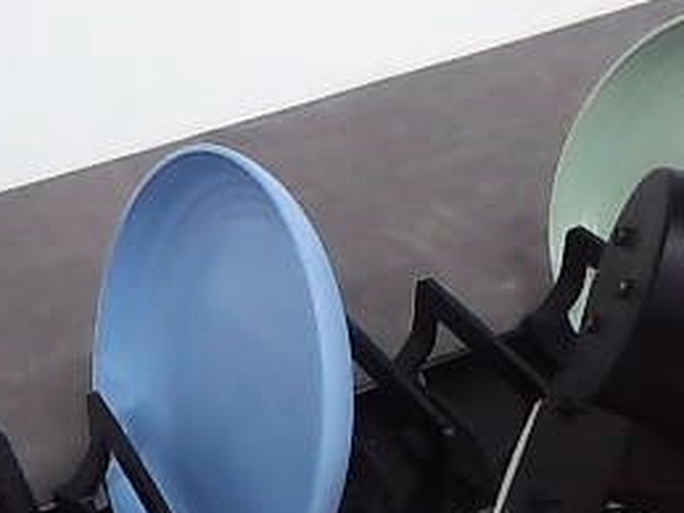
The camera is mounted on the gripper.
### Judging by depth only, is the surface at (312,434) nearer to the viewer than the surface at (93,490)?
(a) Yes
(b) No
(a)

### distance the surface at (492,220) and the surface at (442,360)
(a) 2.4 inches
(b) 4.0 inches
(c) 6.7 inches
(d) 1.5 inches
(c)

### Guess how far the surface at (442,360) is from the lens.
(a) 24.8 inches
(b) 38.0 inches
(a)

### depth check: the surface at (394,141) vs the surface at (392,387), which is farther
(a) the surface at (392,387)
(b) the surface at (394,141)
(b)

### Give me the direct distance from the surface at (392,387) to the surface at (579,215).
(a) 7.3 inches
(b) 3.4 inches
(a)

